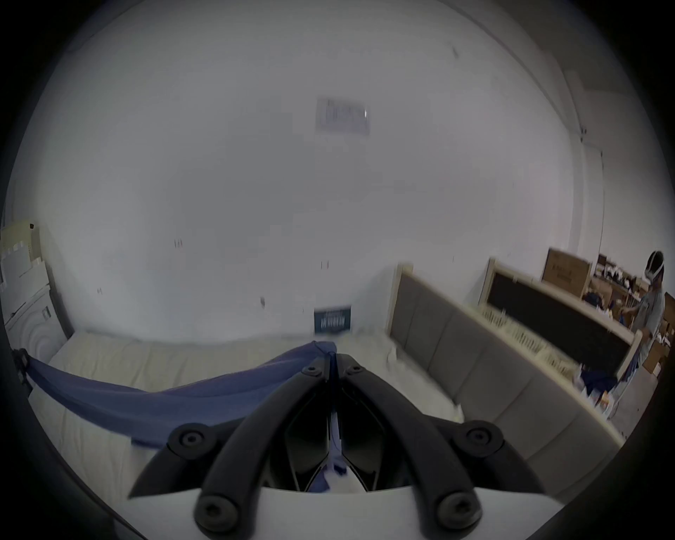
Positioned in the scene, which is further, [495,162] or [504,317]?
[504,317]

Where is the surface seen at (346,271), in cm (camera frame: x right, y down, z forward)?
(3.9, 0.3, 86.3)

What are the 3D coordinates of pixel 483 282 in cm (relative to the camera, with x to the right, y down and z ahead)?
(103.9, 8.5, 118.6)

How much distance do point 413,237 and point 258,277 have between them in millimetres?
718

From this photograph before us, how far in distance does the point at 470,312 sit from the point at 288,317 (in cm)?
71.3

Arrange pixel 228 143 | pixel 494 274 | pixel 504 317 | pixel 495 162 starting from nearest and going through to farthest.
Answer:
1. pixel 228 143
2. pixel 495 162
3. pixel 504 317
4. pixel 494 274

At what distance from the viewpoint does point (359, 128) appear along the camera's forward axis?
67.6cm

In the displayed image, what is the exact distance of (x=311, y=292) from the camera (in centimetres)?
85.1

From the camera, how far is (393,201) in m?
0.82

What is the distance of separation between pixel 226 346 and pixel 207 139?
85.7cm

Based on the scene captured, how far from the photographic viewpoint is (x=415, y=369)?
24.53 inches

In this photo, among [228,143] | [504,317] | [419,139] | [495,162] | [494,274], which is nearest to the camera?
[228,143]

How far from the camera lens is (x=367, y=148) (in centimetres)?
71.4

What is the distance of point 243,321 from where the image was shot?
804mm

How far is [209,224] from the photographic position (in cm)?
64.8

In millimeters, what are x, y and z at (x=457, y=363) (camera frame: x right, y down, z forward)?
(348, 269, 472)

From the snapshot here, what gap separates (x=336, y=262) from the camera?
0.84m

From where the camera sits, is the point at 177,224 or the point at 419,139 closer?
the point at 177,224

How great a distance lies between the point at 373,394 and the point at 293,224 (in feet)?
2.41

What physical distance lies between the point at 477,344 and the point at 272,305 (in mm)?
762

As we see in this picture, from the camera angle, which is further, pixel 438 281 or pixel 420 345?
pixel 438 281

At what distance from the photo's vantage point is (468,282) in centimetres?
113.0

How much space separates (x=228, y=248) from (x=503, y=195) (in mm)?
1653
